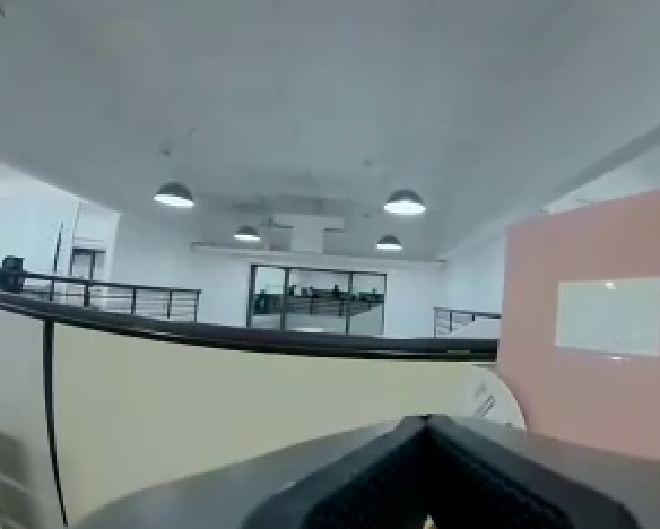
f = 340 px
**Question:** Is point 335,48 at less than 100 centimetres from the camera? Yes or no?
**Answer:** no

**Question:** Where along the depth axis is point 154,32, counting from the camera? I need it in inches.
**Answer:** 116.1 inches, roughly.

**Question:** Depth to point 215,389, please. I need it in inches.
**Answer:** Around 26.1 inches.

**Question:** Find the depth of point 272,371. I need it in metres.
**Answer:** Around 0.656 metres.

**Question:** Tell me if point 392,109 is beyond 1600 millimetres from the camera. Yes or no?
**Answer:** yes

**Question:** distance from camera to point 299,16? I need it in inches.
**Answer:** Estimated at 104.0 inches.

